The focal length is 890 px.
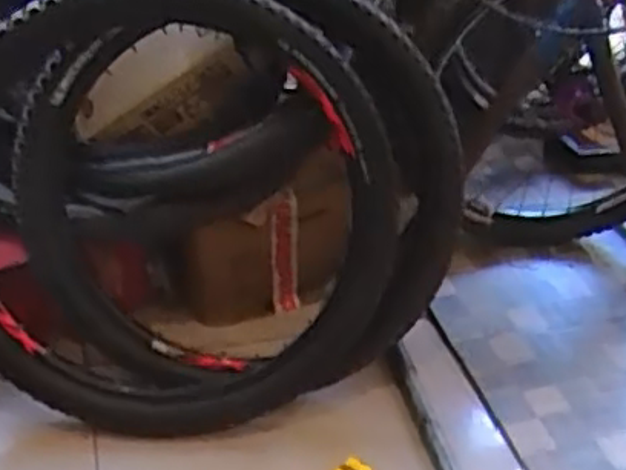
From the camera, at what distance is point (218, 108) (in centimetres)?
137.7

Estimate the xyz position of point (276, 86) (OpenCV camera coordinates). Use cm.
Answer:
(-5.1, -21.5, 131.1)

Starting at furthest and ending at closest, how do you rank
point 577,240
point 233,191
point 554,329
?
point 577,240 → point 554,329 → point 233,191

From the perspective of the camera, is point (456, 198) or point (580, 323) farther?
point (580, 323)

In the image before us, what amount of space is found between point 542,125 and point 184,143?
769 millimetres

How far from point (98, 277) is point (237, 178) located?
10.84 inches

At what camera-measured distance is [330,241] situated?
156.9 centimetres

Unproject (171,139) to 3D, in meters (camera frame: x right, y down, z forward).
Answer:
(-0.219, -0.150, 1.425)

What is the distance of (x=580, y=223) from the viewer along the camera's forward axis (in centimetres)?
181.0

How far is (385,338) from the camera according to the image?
1.40 m

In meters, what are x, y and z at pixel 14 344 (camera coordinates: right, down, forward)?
(-0.423, 0.156, 1.338)

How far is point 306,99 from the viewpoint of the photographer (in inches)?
51.81

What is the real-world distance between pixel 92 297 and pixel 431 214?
1.783ft

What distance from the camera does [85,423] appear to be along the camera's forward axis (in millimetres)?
1356

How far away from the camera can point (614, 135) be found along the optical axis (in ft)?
6.47

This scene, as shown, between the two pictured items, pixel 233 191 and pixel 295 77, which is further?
pixel 233 191

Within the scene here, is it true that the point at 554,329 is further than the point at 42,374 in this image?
Yes

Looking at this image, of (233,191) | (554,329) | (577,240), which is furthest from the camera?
(577,240)

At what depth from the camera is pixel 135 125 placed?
1.39 metres

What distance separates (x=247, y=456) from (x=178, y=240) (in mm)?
350

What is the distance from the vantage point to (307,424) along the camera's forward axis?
136.3 cm

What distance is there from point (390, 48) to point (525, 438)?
66.4 centimetres

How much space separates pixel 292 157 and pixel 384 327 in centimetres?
33.2
